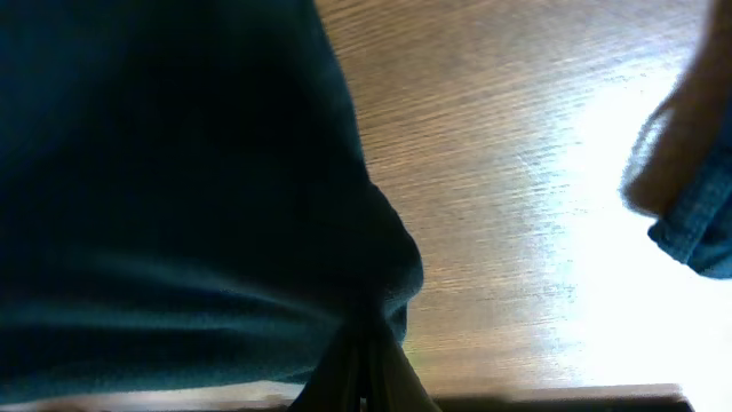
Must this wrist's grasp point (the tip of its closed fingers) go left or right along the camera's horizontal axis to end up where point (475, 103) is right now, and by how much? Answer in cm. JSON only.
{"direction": "right", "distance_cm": 4.7}

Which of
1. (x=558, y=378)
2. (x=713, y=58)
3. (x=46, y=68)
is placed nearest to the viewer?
(x=713, y=58)

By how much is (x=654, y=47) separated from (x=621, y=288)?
125mm

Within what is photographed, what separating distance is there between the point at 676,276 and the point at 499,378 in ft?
0.43

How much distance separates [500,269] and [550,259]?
26 millimetres

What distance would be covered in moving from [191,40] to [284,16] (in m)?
0.04

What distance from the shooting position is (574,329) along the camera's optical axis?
0.724 feet

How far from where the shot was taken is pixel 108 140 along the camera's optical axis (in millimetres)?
184

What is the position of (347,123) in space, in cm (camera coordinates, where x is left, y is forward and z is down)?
(0.7, 16.6, -3.6)

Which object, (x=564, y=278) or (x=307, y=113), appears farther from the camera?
(x=564, y=278)

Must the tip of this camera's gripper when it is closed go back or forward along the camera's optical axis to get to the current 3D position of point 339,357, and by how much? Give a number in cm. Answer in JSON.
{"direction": "back", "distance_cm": 2.3}

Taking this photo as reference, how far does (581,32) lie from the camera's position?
0.436 feet

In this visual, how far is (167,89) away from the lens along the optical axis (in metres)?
0.17

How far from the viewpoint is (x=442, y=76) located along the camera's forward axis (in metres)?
0.15

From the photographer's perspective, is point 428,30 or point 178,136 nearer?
point 428,30

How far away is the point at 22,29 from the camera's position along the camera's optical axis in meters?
0.16

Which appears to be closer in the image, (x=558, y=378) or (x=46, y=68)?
(x=46, y=68)

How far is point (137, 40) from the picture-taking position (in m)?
0.16

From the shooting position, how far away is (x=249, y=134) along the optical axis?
0.562 feet

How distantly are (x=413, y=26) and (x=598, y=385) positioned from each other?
25.8 cm

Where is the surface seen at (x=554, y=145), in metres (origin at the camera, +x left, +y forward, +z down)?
(-0.082, 0.159, -0.025)

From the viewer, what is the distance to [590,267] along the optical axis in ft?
0.63

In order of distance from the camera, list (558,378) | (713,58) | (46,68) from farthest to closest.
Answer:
(558,378)
(46,68)
(713,58)

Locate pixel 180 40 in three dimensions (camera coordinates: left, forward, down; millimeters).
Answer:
(77, 155, -69)

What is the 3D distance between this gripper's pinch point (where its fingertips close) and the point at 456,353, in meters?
0.18

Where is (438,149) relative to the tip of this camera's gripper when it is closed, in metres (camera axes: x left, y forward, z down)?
(-0.035, 0.073, -0.060)

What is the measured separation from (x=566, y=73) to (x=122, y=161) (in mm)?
207
